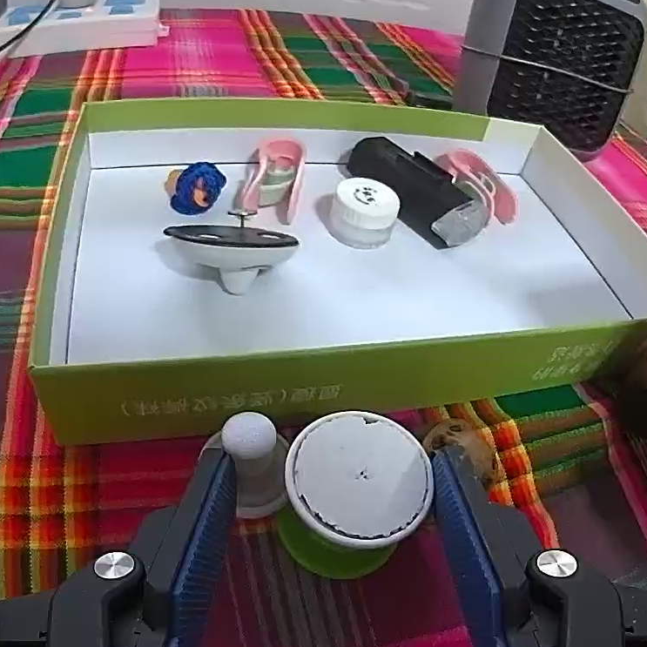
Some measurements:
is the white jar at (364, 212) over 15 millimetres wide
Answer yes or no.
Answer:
yes
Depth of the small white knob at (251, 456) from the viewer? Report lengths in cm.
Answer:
11.6 centimetres
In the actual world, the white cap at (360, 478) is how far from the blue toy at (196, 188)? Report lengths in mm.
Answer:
139 millimetres
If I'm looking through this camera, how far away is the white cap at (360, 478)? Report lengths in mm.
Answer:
116 millimetres
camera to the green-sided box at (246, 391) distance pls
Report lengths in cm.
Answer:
13.5 centimetres
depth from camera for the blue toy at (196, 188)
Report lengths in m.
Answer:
0.204 metres
